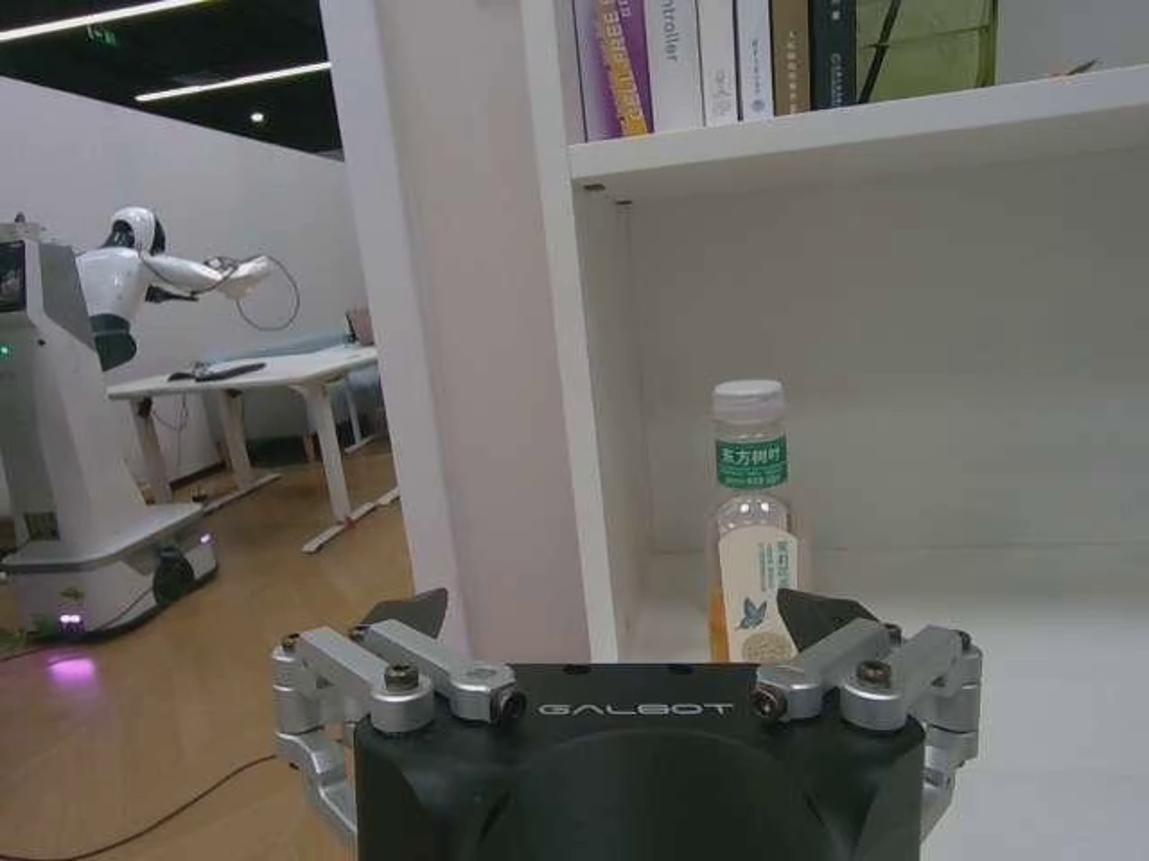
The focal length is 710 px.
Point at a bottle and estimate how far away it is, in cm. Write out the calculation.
Location: (751, 546)
Edge pixels: (710, 521), (792, 521)
Apparent size = 792 - 710 = 82 px
Physical size ≈ 4.6 cm
Depth = focal length × physical size / apparent size = 710 × 4.6 / 82 = 39.8 cm
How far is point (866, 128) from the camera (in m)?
0.355
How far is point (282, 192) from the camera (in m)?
4.774
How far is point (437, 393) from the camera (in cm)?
70.2
